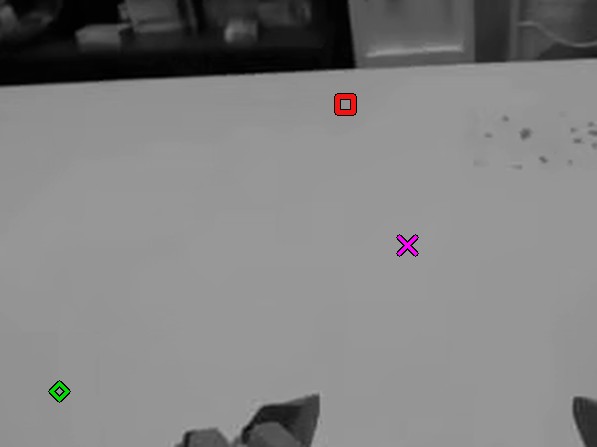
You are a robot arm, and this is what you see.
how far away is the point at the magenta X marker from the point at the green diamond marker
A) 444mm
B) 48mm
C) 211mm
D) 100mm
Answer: C
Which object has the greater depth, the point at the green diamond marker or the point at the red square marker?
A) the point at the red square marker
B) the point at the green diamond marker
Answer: A
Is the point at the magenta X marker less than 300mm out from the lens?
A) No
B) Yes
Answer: A
